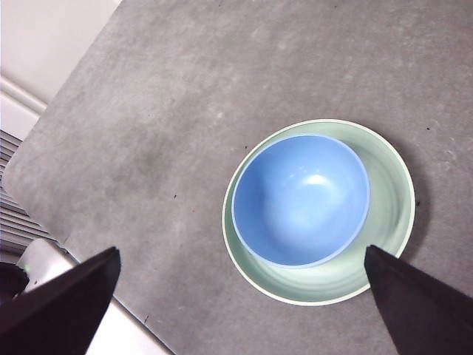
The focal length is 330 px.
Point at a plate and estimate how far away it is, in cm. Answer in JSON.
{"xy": [388, 177], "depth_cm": 34.1}
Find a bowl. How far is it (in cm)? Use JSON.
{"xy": [301, 200], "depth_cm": 37.5}
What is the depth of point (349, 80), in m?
0.413
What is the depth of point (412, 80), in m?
0.376
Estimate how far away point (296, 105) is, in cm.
43.5
